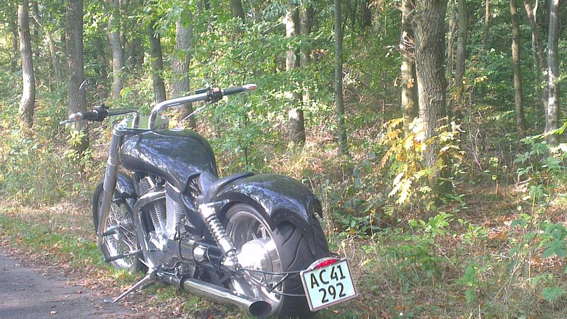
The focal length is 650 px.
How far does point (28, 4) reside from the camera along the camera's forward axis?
20.1 metres

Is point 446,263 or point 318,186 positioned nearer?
point 446,263

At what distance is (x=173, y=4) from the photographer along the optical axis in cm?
1095

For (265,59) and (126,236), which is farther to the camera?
(265,59)

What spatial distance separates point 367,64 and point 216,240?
9389 millimetres

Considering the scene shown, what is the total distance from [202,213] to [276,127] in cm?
800

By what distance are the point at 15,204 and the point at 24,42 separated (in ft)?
26.0

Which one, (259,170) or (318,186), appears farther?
(259,170)

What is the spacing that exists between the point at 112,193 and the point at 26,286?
4.11 ft

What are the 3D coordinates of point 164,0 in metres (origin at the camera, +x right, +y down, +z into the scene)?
(-2.11, -2.83, 11.76)

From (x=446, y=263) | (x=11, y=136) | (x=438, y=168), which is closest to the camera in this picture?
(x=446, y=263)

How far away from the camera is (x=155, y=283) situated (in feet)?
20.3

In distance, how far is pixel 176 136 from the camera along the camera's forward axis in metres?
5.94

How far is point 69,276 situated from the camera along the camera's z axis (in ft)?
23.2

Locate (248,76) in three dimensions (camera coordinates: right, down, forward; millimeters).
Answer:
(-634, -1517, 11921)

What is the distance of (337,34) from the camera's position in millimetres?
11894

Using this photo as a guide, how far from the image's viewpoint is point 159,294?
5987 millimetres

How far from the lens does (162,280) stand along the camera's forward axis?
19.2ft

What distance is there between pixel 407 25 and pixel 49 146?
845cm

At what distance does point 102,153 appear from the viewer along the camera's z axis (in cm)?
1422

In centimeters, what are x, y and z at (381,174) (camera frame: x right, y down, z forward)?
(133, 20, 872)

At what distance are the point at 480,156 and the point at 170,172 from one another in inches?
189

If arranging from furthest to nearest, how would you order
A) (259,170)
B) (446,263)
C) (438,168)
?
(259,170), (438,168), (446,263)
